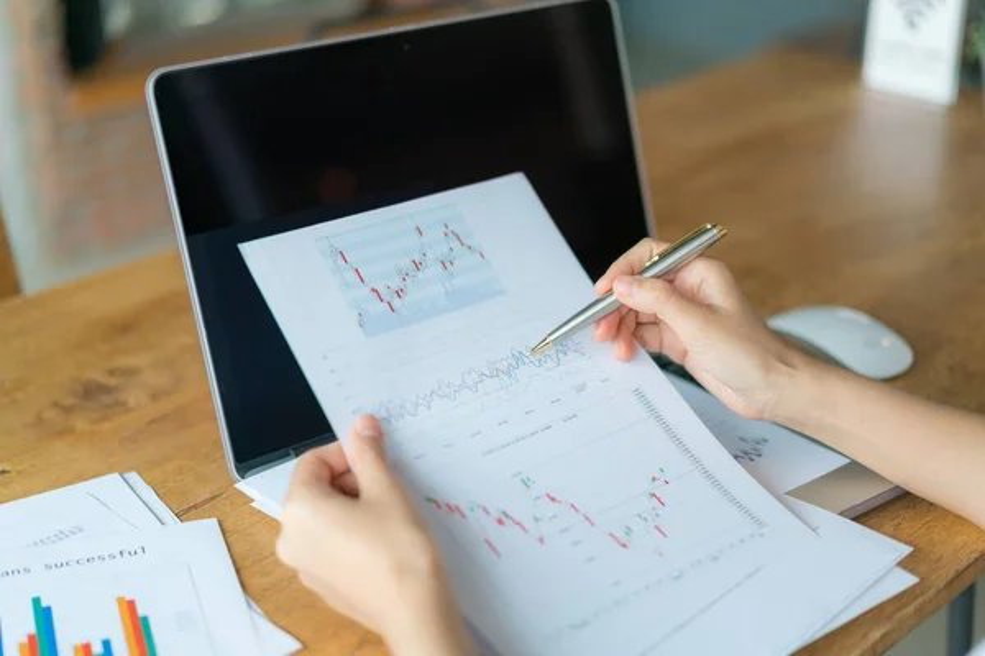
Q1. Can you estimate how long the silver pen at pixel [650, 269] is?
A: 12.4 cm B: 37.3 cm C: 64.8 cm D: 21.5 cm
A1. A: 12.4 cm

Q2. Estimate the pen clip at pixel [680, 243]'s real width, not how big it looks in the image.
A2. 0.3 cm

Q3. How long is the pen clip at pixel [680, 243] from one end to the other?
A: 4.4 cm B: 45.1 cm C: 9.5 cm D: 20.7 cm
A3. A: 4.4 cm

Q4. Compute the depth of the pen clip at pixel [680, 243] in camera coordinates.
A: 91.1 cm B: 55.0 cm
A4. A: 91.1 cm

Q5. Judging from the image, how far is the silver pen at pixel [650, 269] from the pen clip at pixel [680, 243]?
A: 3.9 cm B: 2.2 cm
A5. B: 2.2 cm

